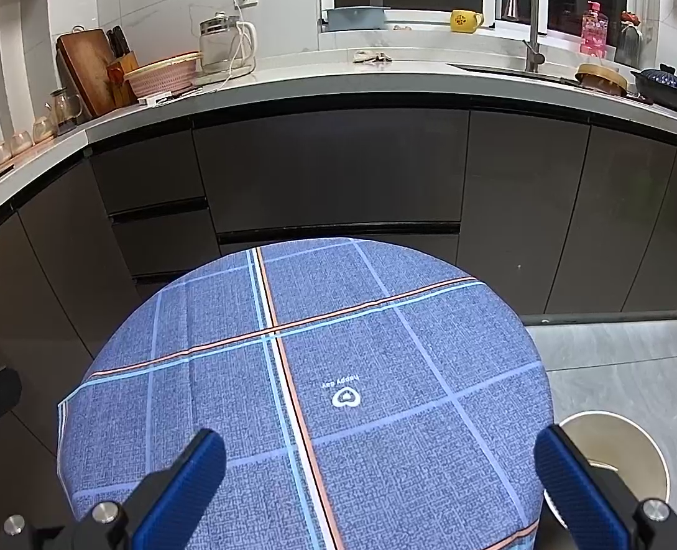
**Question:** Tell me the distance from the camera to point (516, 293).
**Answer:** 112.9 cm

**Question:** How far from the camera would you say point (221, 278) is?
**Answer:** 56.9 cm

**Question:** closer one? point (369, 56) / point (196, 381)
**Answer:** point (196, 381)

**Question:** From the camera, how far is point (466, 158)?
**Answer:** 89.5 cm

**Question:** Along the camera's viewing axis, how much farther is point (298, 43) than point (208, 373)?
**Answer:** 84.7 cm

